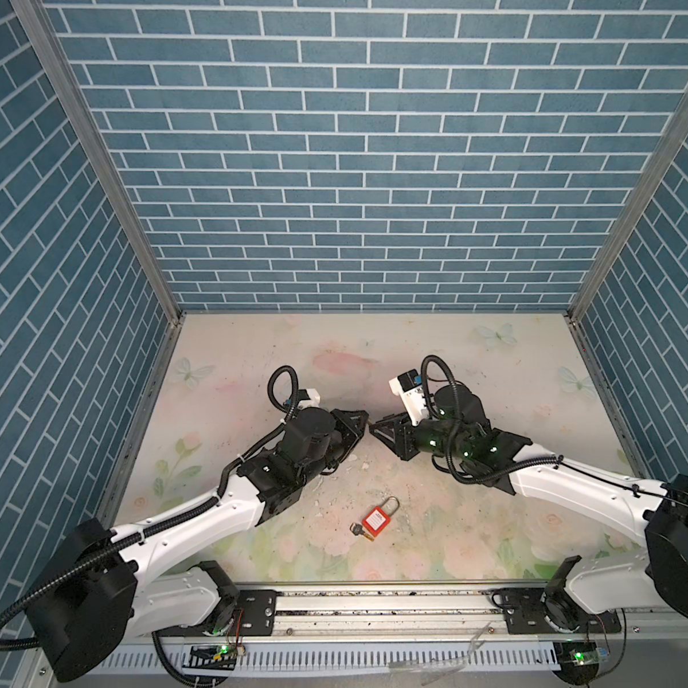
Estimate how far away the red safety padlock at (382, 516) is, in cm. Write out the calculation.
Real span ≈ 9.4 cm
Edge pixels: (366, 532), (398, 499)
Apparent span = sqrt((398 - 366)^2 + (532 - 499)^2) = 46 px
Focal length ≈ 420 px
Depth = focal length * real span / apparent span = 420 * 9.4 / 46 = 85.8 cm
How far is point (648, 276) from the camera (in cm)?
97.3
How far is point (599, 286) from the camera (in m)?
1.169
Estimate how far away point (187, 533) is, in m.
0.482
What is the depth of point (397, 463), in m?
0.941
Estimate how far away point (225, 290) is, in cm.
121.6
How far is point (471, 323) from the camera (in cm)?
123.4
